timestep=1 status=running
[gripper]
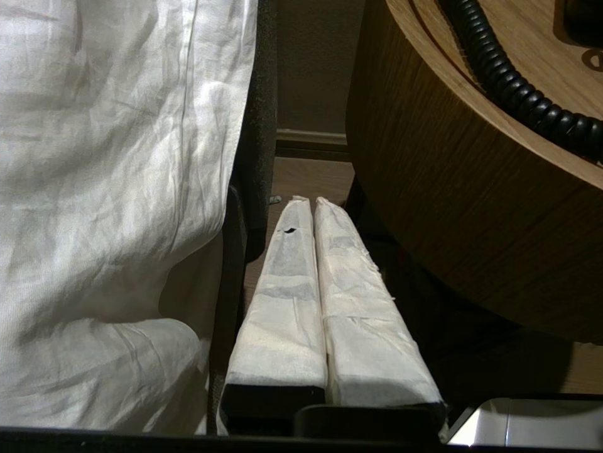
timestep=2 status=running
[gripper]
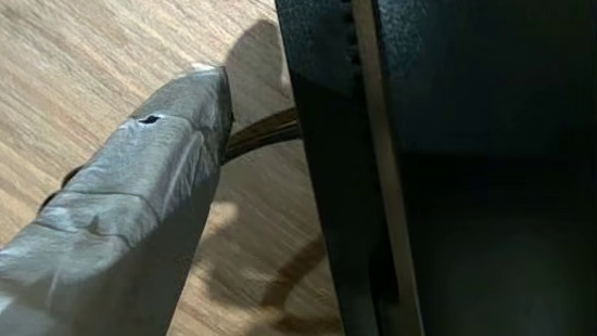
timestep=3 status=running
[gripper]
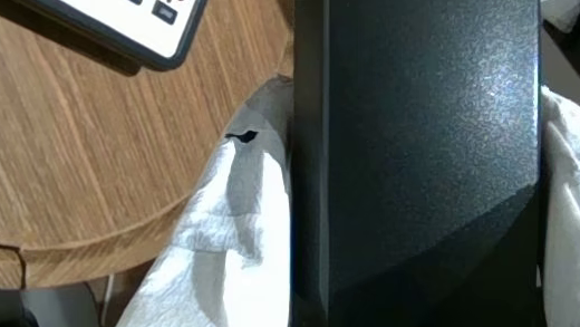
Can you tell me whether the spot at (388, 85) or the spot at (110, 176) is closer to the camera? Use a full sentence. The spot at (388, 85) and the spot at (110, 176) differ in depth, and the closer of them is the spot at (388, 85).
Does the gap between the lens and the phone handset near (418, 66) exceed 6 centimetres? Yes.
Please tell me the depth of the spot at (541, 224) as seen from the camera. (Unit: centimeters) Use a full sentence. The photo places the spot at (541, 224) at a depth of 9.3 centimetres.
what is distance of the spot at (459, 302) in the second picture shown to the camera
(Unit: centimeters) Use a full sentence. Looking through the camera, the spot at (459, 302) in the second picture shown is about 11.1 centimetres away.
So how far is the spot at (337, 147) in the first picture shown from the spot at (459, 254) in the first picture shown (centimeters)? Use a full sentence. The actual distance between the spot at (337, 147) in the first picture shown and the spot at (459, 254) in the first picture shown is close to 58.4 centimetres.
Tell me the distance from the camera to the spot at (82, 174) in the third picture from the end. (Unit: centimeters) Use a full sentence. By my estimate, the spot at (82, 174) in the third picture from the end is 16.2 centimetres from the camera.
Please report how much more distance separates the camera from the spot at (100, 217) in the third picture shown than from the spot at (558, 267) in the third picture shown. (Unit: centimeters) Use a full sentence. The distance from the camera to the spot at (100, 217) in the third picture shown exceeds that to the spot at (558, 267) in the third picture shown by 28.3 centimetres.
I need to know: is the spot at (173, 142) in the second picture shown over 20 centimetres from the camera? No.
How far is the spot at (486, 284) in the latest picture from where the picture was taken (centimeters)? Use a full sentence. The spot at (486, 284) in the latest picture is at a depth of 9.0 centimetres.
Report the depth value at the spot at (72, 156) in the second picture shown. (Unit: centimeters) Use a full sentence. The camera depth at the spot at (72, 156) in the second picture shown is 20.5 centimetres.
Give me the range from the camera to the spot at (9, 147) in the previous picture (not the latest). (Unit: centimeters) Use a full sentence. The range from the camera to the spot at (9, 147) in the previous picture (not the latest) is 20.5 centimetres.
